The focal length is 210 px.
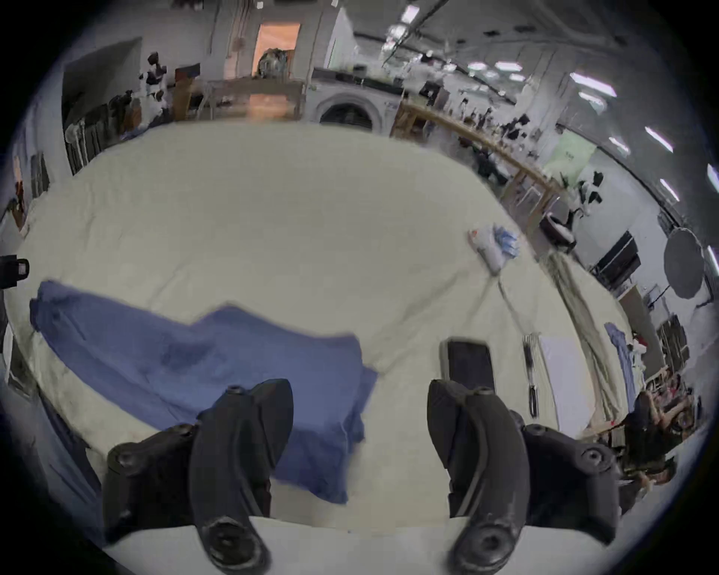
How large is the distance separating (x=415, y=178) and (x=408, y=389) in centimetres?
57.6

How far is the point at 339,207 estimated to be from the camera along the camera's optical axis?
382 mm

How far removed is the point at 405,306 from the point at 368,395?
132mm

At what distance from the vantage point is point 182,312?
206mm

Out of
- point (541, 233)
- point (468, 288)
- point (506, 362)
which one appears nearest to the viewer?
point (506, 362)

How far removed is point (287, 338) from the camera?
223 millimetres

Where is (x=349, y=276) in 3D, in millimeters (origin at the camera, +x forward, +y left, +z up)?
(296, 14, 15)

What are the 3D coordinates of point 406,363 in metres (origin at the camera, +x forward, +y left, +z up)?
(0.239, -0.056, -0.091)

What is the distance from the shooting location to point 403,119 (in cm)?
112.6

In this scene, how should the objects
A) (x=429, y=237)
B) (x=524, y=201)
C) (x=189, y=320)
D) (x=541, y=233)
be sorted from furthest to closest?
(x=524, y=201) > (x=541, y=233) > (x=429, y=237) > (x=189, y=320)

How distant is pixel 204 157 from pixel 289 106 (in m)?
1.56

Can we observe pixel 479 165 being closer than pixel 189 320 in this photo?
No

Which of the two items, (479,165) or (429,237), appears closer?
(429,237)

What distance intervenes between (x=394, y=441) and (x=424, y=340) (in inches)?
5.13

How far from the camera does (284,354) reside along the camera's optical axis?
0.21 meters

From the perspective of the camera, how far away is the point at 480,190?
710 millimetres

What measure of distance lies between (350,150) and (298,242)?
1.517 feet

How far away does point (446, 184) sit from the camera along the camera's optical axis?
61.6 centimetres

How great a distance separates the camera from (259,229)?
305mm

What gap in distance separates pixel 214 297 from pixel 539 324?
0.57 metres

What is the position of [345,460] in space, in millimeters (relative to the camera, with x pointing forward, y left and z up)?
(158, 14, -164)

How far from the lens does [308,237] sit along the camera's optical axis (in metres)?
0.32

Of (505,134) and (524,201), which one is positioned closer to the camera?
(505,134)
